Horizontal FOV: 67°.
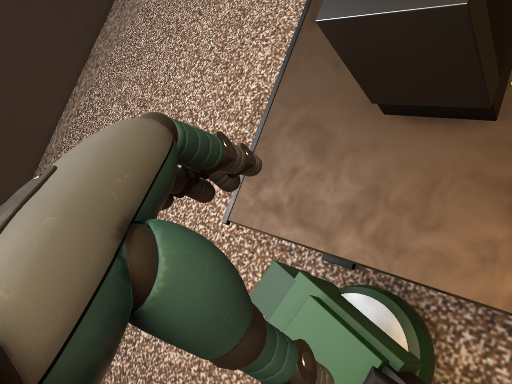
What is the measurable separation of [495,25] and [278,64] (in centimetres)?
105.0

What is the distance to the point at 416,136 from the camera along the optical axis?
22.97 inches

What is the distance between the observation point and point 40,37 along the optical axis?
2.212 meters

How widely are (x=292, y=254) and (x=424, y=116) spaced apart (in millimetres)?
635

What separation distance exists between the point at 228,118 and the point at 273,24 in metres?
0.411

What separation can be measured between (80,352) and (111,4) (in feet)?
9.316

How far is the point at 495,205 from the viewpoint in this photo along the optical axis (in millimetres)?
493

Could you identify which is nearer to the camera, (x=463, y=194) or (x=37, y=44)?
(x=463, y=194)

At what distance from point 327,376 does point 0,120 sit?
2.493 meters

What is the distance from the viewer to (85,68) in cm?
240.3

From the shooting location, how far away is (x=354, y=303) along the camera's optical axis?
2.849 feet

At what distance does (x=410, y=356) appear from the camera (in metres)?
0.751

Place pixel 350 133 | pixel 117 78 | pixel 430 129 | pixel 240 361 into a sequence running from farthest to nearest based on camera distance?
pixel 117 78 > pixel 350 133 > pixel 430 129 > pixel 240 361

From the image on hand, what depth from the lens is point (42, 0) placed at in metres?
2.185

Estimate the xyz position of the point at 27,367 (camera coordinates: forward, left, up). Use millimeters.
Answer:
(66, 39, -30)

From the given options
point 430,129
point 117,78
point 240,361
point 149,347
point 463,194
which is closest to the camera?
point 240,361

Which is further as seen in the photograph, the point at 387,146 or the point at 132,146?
the point at 387,146

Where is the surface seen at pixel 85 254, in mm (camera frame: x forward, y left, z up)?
(82, 36, -13)

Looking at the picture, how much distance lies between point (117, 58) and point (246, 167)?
7.418 ft

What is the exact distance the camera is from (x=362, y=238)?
579 millimetres

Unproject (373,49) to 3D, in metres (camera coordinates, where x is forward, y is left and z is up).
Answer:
(0.455, -0.137, 0.167)

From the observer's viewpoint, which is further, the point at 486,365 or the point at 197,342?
the point at 486,365

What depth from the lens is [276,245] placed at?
1.168 m
